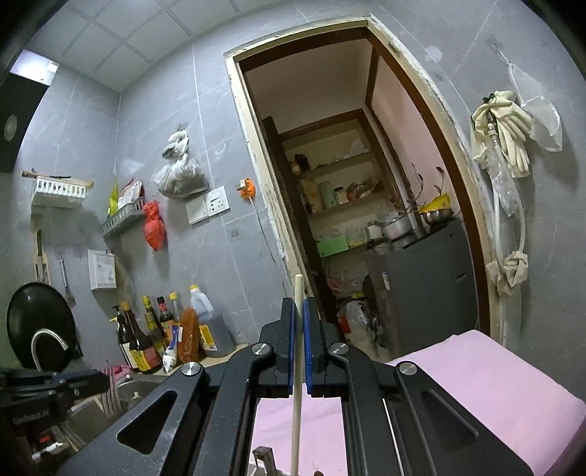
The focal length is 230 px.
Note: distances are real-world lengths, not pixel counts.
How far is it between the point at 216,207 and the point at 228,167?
0.15 metres

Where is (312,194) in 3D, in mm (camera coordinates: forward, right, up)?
(1979, 163, 474)

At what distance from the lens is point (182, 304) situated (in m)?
0.78

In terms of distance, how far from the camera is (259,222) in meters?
0.72

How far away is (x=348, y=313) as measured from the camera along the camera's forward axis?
1.56 meters

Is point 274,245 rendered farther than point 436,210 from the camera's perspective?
No

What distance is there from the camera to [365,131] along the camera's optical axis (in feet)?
5.88

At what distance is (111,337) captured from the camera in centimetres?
63.1

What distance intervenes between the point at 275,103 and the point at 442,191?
1.64m

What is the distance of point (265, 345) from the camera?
81 mm

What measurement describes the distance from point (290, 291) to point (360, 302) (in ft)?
3.61

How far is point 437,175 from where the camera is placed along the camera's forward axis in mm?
1083

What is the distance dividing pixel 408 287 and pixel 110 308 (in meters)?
1.34

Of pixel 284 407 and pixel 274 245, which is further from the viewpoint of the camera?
pixel 274 245

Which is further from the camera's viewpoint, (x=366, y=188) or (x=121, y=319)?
(x=366, y=188)

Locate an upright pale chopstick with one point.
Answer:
[297, 369]

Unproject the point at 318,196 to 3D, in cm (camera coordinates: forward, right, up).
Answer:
(197.8, 21.5, 45.1)

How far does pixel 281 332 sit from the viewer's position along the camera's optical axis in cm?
8.9
